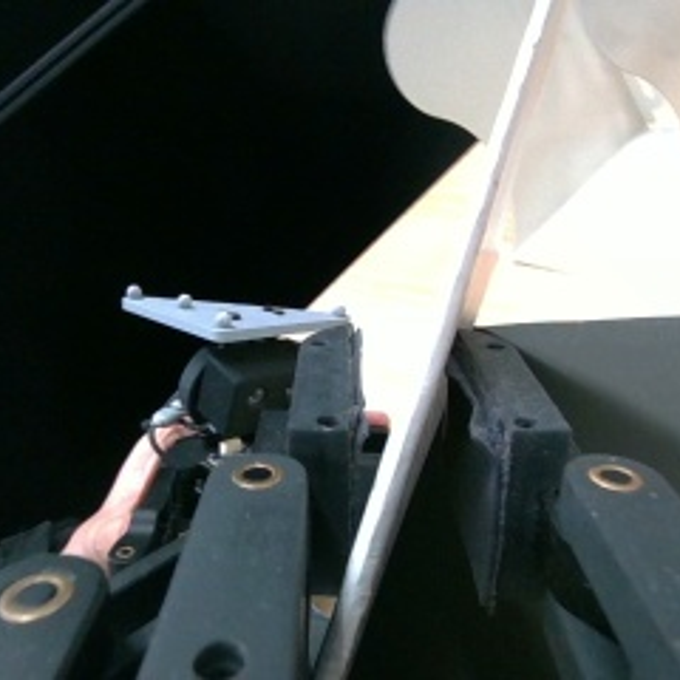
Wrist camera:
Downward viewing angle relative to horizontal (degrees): 23
